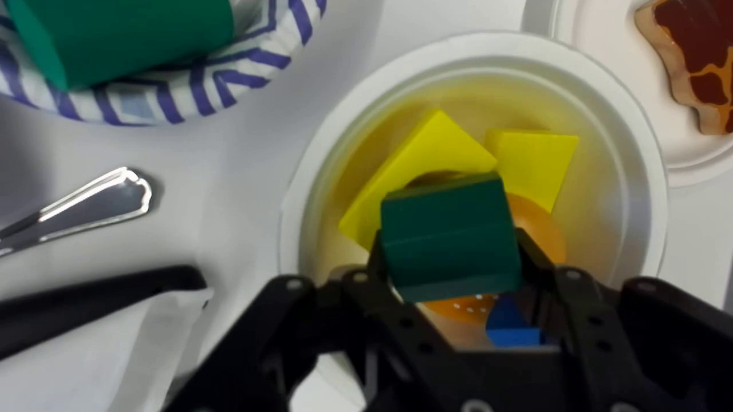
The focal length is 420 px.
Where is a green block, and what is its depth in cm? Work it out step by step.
Position in the image: (449, 237)
Edges: (383, 254), (514, 229)
Apparent size = √((514 - 383)² + (254 - 229)²) = 133 px
Real size ≈ 4.4 cm
Distance from the camera = focal length × real size / apparent size = 420 × 4.4 / 133 = 13.9 cm
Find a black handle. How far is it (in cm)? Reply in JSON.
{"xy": [114, 293], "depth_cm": 18.5}
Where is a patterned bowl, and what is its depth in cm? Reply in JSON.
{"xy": [189, 96], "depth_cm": 14.8}
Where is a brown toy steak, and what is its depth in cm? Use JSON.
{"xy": [698, 63], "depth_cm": 21.1}
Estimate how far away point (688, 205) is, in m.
0.25
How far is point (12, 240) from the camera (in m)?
0.18
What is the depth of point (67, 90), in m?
0.13
